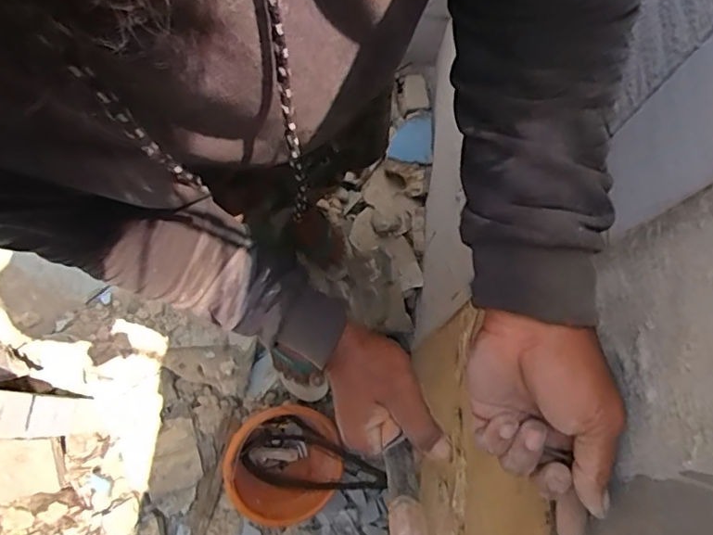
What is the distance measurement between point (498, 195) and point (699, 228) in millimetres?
110

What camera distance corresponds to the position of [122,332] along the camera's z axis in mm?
1199

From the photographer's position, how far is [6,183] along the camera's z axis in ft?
0.92

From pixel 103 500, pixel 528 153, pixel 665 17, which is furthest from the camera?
pixel 103 500

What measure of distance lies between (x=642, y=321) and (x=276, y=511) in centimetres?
101.7

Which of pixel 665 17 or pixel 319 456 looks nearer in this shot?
pixel 665 17

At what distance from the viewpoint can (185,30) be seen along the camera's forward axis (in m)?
0.24

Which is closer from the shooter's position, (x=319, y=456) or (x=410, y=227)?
(x=319, y=456)

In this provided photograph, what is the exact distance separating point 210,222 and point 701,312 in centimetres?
34.9

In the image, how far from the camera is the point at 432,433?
42.0 cm

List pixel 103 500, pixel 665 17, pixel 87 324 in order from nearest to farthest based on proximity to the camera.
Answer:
pixel 665 17 → pixel 87 324 → pixel 103 500

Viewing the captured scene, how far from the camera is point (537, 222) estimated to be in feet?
1.12

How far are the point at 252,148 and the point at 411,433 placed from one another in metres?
0.24

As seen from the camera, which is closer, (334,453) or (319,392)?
(334,453)

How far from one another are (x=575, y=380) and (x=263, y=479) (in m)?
1.06

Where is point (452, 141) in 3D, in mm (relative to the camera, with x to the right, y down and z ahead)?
(258, -338, 1505)

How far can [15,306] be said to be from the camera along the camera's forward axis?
1.13 meters

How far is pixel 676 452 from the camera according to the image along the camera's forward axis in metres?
0.31

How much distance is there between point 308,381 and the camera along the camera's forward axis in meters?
1.33

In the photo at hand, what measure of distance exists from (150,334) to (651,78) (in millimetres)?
1106

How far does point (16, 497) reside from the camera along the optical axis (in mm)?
1274

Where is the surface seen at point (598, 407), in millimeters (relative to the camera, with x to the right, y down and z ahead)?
(144, 83, 334)

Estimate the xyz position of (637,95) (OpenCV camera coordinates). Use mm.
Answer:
(203, -125, 414)
